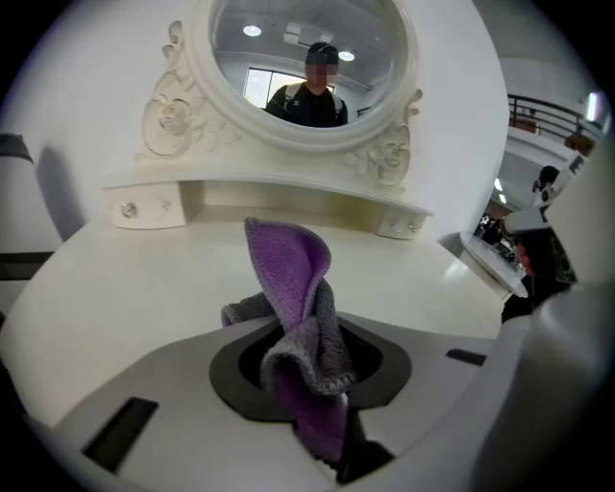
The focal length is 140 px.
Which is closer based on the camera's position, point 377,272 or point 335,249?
point 377,272

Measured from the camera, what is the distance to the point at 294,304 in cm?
9.2

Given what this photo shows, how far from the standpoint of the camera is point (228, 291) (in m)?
0.127

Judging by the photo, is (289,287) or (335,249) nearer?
(289,287)

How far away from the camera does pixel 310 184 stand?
8.43 inches

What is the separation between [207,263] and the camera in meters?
0.149

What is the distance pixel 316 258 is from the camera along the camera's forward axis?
114mm

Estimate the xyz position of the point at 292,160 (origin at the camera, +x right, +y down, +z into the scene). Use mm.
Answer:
(-31, -178, 285)

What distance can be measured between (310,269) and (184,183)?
231 millimetres

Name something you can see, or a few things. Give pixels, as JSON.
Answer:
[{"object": "ornate oval mirror", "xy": [308, 68]}]

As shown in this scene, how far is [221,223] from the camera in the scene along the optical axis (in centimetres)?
22.8

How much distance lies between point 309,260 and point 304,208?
0.840ft

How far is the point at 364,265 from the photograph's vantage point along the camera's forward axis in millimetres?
207

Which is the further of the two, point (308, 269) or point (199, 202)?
point (199, 202)

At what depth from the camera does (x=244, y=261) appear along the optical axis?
0.167m

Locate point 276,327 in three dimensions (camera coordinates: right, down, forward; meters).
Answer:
(-0.019, 0.051, 0.080)

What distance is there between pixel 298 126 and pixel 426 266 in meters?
0.378

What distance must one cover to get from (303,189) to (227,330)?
31.0 centimetres
